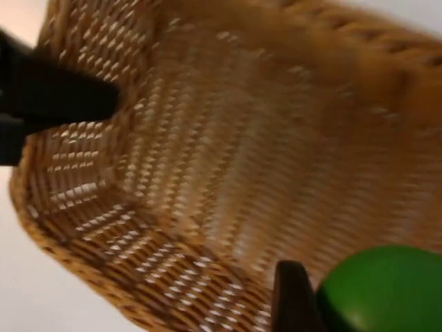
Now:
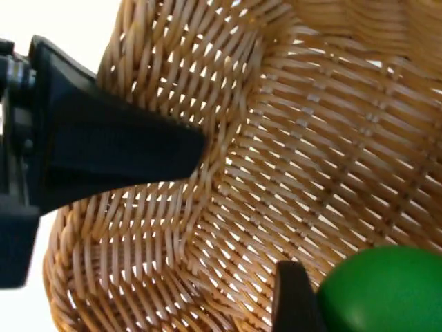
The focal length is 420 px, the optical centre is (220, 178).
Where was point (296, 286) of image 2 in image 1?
on the gripper
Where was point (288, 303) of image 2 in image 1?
on the gripper
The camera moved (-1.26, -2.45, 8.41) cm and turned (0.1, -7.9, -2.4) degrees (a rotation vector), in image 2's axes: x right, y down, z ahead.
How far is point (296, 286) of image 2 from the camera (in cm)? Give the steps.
Match in image 1: it moves with the camera, so can't triangulate
Depth ≈ 10.0 cm
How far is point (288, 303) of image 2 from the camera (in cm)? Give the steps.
Match in image 1: it moves with the camera, so can't triangulate
Depth ≈ 9.3 cm
